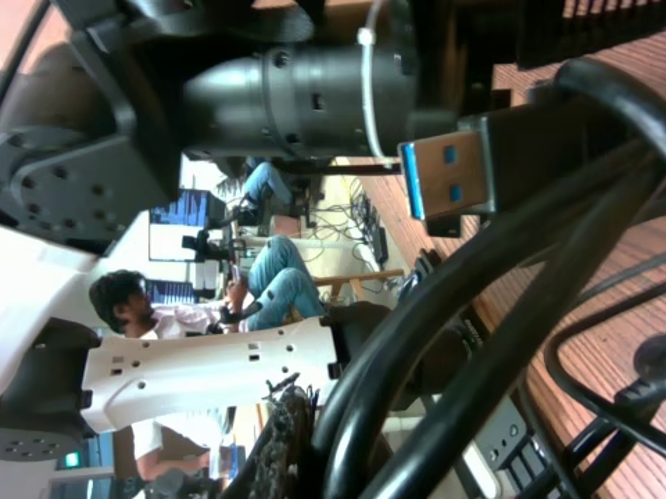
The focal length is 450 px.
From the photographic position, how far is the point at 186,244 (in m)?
2.87

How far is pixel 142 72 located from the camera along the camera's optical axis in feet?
0.53

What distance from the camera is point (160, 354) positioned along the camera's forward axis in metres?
0.36

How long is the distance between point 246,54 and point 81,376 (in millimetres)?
295

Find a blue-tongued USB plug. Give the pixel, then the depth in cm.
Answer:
(450, 172), 11.6 cm

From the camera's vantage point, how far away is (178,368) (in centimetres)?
35.6

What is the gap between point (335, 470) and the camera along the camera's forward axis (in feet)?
0.21

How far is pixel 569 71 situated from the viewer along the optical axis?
0.10 metres

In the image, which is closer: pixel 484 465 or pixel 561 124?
pixel 561 124

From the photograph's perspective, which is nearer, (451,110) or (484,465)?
(451,110)

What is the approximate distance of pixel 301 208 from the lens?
3.46 m

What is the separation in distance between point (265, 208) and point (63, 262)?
3.22m

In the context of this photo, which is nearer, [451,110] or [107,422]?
[451,110]

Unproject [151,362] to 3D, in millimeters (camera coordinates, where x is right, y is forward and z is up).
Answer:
(-143, 355, -89)

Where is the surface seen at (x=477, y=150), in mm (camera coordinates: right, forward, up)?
(37, 114, 25)

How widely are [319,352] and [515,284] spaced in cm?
19.4

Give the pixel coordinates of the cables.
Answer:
(561, 250)

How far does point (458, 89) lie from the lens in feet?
0.43

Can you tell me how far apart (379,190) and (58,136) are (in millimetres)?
596
